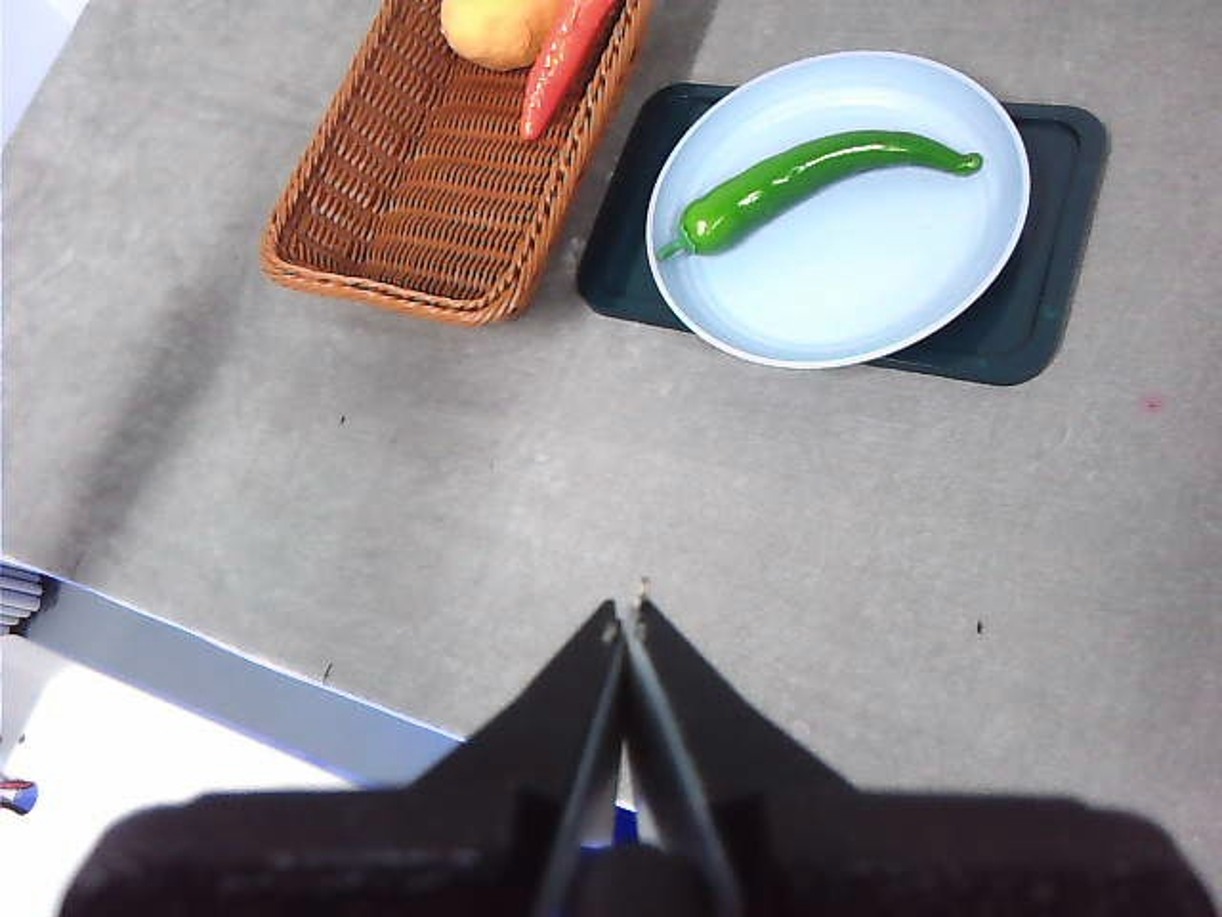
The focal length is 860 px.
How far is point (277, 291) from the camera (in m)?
0.60
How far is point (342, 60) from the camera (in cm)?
66.3
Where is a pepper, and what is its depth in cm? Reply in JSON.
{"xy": [812, 182], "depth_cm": 47.2}
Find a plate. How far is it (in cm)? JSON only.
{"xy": [898, 287], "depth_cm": 45.2}
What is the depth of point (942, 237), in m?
0.45
